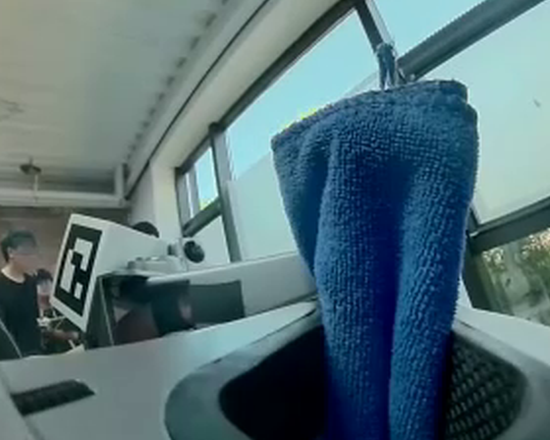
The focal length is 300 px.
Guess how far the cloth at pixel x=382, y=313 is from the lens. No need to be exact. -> 8 cm
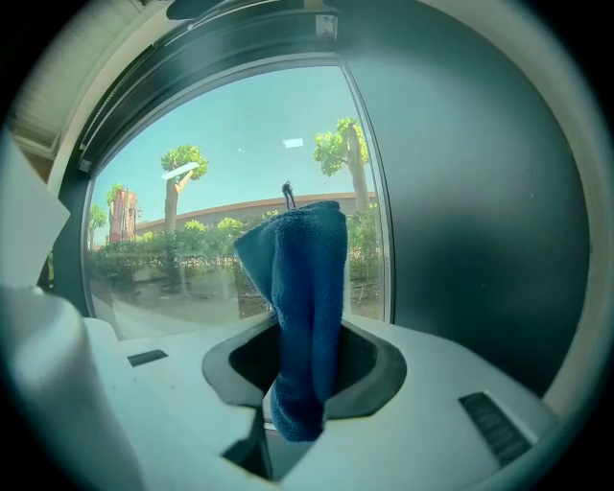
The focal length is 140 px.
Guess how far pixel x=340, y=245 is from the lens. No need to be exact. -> 8 cm
